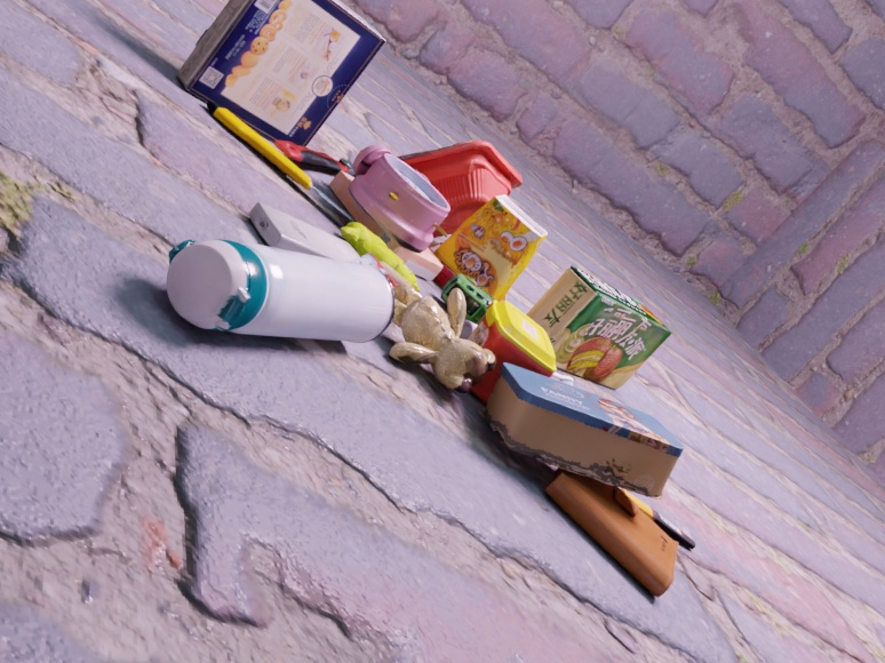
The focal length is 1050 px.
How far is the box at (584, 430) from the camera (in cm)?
95.4
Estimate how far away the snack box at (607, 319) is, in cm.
137.9
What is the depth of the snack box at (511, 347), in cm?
102.8
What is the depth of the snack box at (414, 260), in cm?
125.4
